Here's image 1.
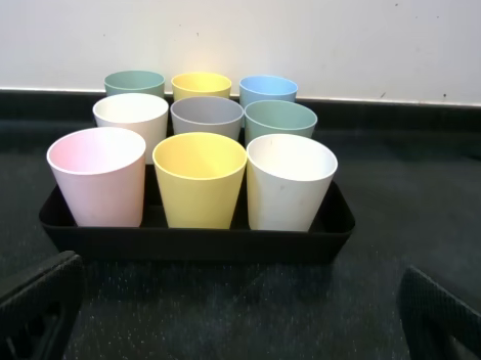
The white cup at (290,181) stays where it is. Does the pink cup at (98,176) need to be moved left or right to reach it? Right.
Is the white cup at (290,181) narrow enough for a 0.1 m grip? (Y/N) Y.
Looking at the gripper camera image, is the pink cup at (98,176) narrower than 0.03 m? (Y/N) N.
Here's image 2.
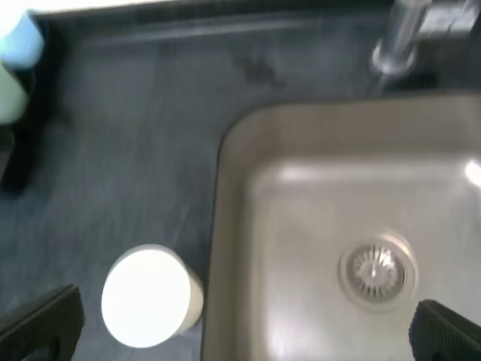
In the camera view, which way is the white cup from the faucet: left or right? Left.
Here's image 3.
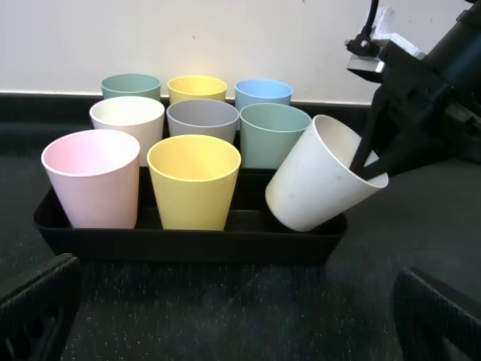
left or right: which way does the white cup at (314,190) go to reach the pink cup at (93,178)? Left.
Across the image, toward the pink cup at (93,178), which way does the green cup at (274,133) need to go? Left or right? Left.
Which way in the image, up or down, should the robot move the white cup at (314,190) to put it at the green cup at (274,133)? Up.
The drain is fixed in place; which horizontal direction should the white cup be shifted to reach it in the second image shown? Right.
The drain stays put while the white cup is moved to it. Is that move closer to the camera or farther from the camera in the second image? Farther.
